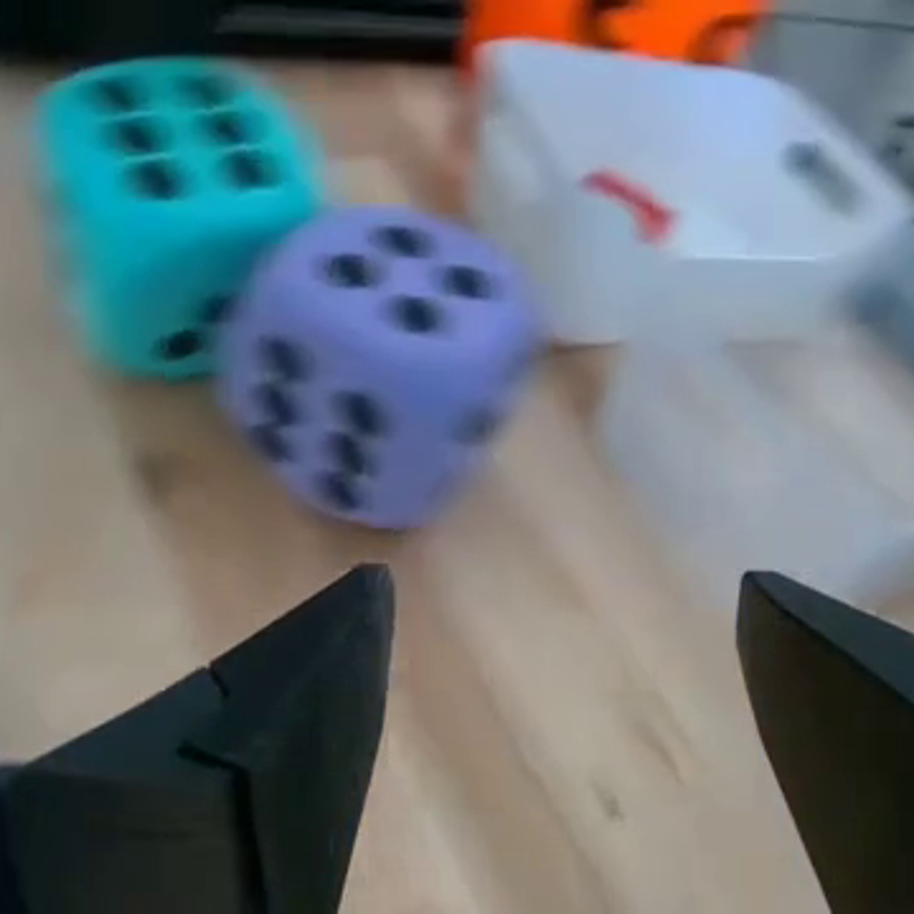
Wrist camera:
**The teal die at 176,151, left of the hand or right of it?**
Left, that's it.

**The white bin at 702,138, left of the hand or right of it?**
Right, that's it.

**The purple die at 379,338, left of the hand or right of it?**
Left, that's it.

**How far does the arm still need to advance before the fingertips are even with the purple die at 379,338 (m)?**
It's 0.128 meters.

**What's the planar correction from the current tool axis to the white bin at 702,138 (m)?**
It's 0.110 meters to the right and 0.062 meters up.

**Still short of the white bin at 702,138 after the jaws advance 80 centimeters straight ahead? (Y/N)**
N

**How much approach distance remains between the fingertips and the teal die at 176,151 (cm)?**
The teal die at 176,151 is 18.5 centimeters ahead.

